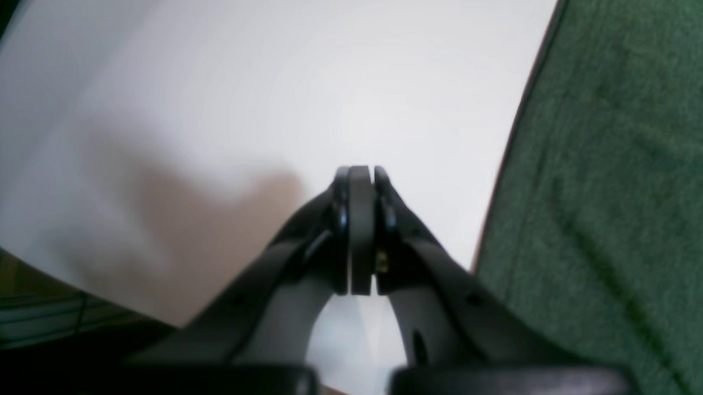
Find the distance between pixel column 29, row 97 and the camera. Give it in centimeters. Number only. 27.4
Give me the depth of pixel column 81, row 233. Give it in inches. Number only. 9.2
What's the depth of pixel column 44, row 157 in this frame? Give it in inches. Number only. 10.2
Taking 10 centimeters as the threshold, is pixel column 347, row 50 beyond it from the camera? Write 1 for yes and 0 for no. 1
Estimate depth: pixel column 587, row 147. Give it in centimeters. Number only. 15.4
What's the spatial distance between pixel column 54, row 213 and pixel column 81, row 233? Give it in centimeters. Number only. 3.6
